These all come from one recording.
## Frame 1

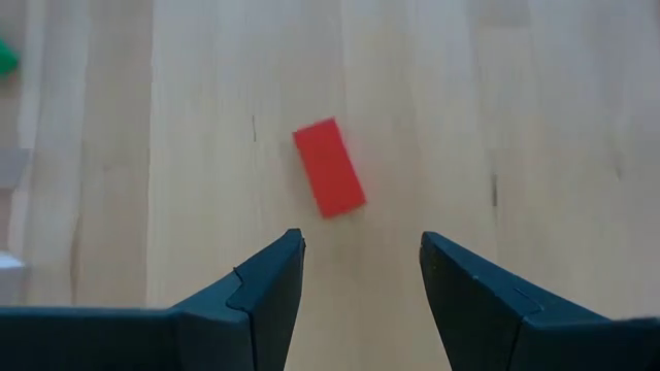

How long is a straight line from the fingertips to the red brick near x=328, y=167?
approximately 12.1 cm
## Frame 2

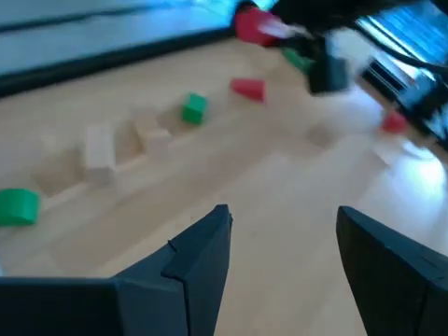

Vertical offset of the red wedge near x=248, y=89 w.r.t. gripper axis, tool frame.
up by 1.1 cm
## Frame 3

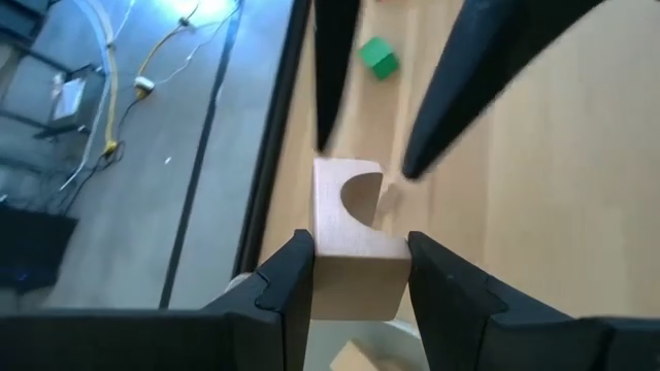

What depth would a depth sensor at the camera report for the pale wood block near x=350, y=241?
approximately 10.6 cm
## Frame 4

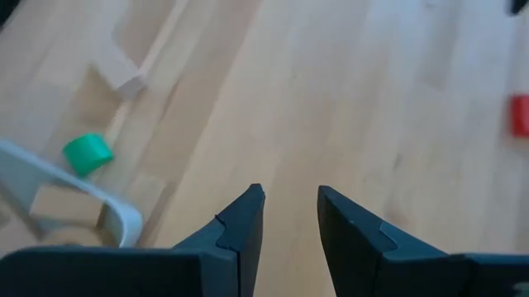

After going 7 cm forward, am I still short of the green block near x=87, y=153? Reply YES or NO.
YES
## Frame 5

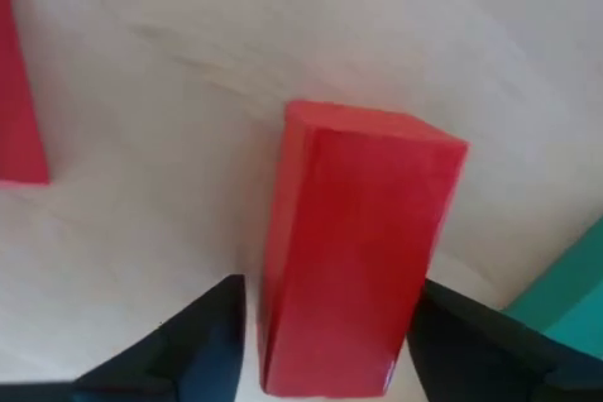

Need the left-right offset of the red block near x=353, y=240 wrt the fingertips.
right by 0.3 cm
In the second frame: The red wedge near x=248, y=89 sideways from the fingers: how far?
left by 1.9 cm
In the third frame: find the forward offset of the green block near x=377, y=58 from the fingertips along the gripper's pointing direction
approximately 30.6 cm
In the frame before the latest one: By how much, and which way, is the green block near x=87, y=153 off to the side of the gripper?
left by 19.0 cm
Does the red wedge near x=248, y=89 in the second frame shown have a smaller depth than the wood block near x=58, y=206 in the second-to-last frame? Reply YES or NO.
NO
